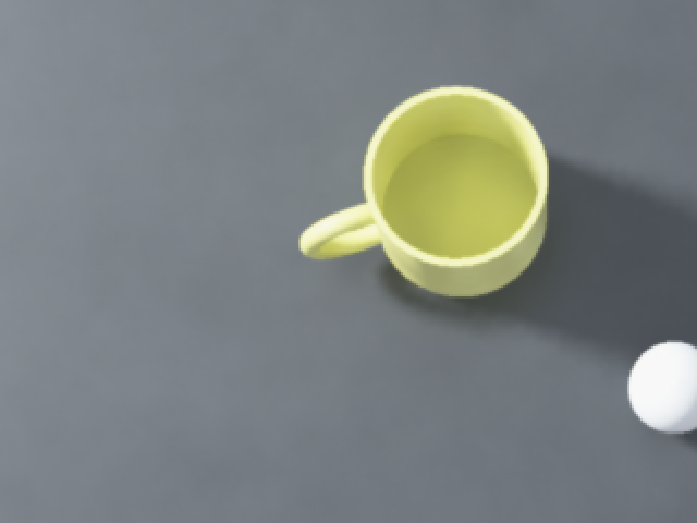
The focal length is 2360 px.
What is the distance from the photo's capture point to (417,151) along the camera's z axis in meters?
1.159

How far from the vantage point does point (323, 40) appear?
3.864 feet

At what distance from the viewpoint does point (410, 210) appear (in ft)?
3.785

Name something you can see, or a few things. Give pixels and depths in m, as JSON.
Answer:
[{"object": "ball", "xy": [674, 388], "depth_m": 1.088}, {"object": "mug", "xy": [447, 195], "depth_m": 1.154}]

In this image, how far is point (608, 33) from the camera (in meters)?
1.167

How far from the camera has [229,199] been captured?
3.826 ft
